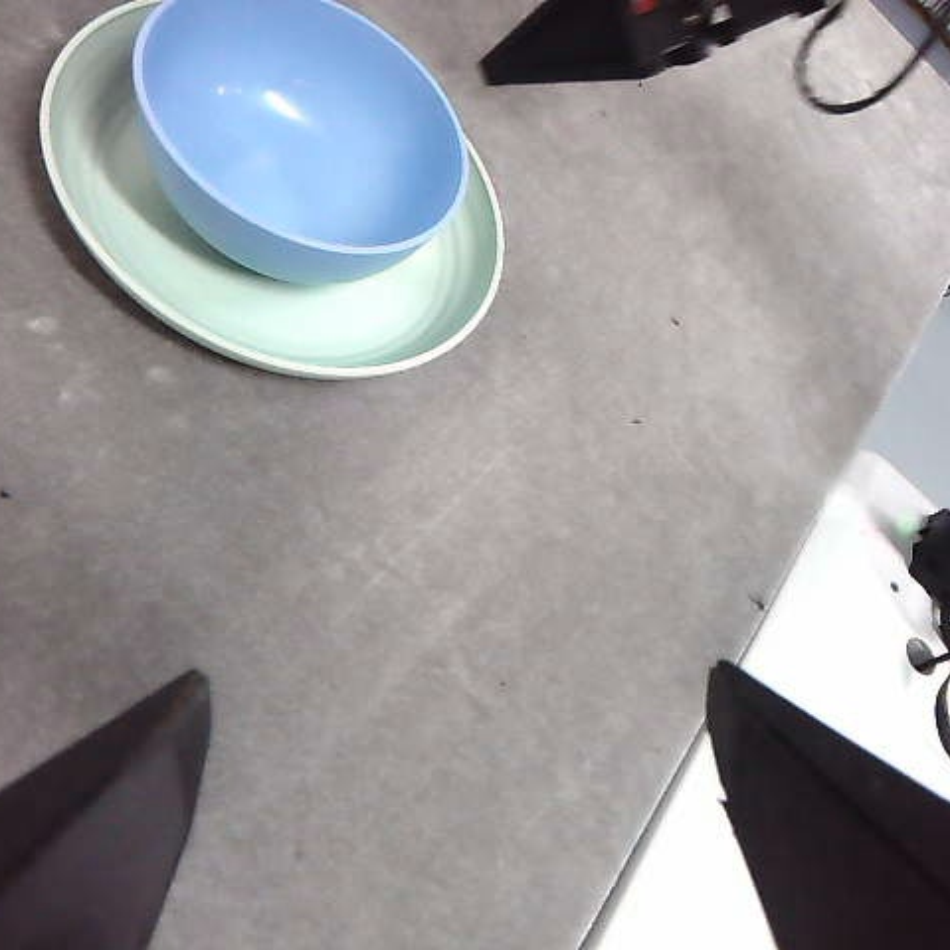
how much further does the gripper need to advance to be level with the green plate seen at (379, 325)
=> 29.7 cm
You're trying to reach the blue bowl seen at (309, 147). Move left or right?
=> left
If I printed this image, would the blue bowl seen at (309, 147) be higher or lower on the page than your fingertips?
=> higher
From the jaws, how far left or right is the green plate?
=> left 3.9 cm
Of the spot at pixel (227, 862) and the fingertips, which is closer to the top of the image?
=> the fingertips
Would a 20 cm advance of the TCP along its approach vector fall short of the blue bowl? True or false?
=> true
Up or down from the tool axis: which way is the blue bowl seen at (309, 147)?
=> up
